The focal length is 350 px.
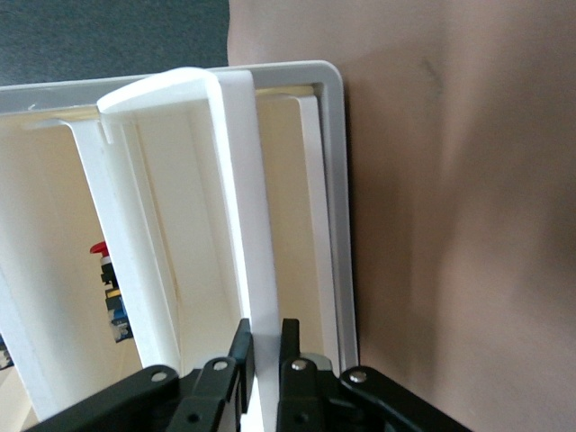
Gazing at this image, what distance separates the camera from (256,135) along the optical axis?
12.8cm

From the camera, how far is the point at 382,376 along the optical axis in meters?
0.11

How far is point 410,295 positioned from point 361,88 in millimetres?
126

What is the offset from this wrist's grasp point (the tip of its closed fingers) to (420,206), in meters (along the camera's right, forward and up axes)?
(0.076, 0.012, 0.069)

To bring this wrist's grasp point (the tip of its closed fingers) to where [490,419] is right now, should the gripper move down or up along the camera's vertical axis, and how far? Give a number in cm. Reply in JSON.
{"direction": "down", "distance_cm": 2.7}

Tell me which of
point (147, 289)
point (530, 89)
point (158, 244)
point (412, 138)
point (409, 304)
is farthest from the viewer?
point (158, 244)

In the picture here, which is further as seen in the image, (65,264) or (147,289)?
(65,264)

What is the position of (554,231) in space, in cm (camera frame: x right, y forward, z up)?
(8.6, 11.2, -0.4)

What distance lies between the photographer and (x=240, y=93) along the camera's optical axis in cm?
12.3

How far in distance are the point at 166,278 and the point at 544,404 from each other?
238 millimetres

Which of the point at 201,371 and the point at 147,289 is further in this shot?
the point at 147,289

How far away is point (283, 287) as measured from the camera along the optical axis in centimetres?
34.7

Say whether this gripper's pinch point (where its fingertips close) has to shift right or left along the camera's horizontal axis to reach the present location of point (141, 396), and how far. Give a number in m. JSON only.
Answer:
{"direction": "left", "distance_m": 0.033}

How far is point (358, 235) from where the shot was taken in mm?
249

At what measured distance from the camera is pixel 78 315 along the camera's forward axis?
0.28 metres

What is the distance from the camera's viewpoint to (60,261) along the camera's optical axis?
0.27 meters

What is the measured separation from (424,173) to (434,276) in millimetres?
52

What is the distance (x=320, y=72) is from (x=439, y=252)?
5.05 inches

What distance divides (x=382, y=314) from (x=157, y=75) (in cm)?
19.3

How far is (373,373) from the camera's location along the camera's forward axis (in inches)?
4.39

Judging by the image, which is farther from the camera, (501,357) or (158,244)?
(158,244)

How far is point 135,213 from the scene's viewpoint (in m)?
0.22

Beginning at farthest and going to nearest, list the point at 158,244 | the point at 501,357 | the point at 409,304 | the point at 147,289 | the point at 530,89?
the point at 158,244 → the point at 147,289 → the point at 409,304 → the point at 501,357 → the point at 530,89

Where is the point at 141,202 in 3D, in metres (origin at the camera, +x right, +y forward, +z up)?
(-0.101, 0.236, 0.012)

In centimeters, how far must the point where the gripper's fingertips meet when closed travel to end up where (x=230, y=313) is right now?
31.0

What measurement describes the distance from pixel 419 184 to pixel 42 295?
251 mm

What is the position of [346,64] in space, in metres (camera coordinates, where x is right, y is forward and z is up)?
(0.035, 0.223, 0.100)
